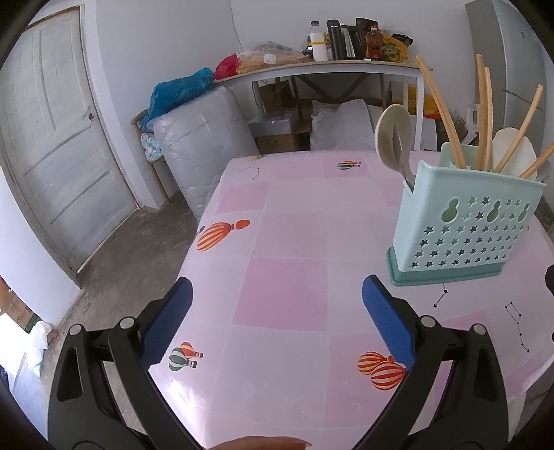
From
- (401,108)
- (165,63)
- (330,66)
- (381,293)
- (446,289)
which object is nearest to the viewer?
(381,293)

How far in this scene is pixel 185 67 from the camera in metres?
1.311

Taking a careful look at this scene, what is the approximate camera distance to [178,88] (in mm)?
757

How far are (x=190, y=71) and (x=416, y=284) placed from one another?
1997 millimetres

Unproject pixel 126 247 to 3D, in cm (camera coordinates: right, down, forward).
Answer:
(-100.3, 18.2, 113.3)

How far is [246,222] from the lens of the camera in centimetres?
33.1

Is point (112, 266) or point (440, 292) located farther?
point (112, 266)

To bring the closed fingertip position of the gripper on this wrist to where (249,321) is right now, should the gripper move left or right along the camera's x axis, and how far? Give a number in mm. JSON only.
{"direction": "left", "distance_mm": 30}

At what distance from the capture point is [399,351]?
60 millimetres

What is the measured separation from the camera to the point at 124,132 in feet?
3.364

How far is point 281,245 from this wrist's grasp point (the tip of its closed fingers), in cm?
15.2

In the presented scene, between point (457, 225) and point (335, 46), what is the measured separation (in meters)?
0.963

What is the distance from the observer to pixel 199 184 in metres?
0.934

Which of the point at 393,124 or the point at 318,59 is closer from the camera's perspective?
the point at 393,124

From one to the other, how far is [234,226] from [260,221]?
0.042 meters

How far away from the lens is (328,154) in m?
0.485

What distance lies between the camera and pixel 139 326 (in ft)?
0.206

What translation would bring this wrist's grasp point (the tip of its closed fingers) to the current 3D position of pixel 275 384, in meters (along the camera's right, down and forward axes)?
(-0.002, 0.110, 0.016)

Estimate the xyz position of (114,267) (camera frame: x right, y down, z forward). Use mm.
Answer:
(-1012, 293, 1005)

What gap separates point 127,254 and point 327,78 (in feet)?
6.724

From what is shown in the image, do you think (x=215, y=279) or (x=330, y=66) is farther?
(x=330, y=66)

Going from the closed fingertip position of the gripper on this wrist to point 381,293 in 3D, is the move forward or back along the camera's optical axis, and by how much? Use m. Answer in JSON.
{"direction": "back", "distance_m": 0.045}

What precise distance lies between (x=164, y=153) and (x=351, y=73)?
156.7 cm

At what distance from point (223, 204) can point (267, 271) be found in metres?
0.186

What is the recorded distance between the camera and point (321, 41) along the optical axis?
28.58 inches

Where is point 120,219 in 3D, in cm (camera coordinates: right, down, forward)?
(-124.9, -0.1, 134.4)

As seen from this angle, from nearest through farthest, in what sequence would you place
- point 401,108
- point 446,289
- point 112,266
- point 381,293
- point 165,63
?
point 381,293
point 401,108
point 446,289
point 112,266
point 165,63
